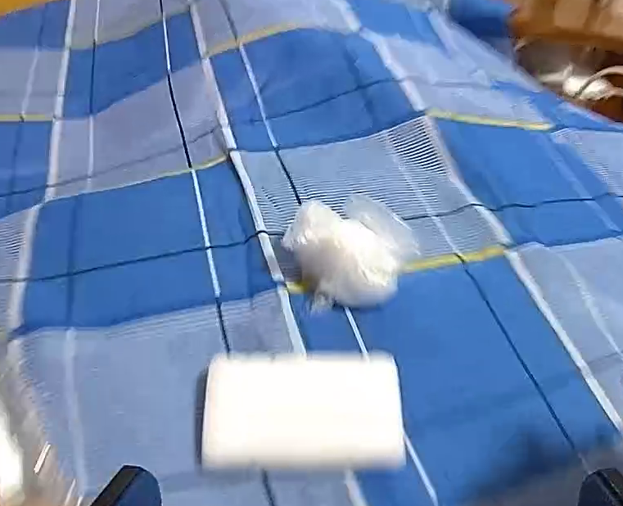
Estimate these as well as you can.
[INFO] point (290, 214) depth (from camera) (cm): 37
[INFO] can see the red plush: 0.
[INFO] nearer to lens (the white foam block at pixel (301, 410) / point (581, 267)): white foam block at pixel (301, 410)
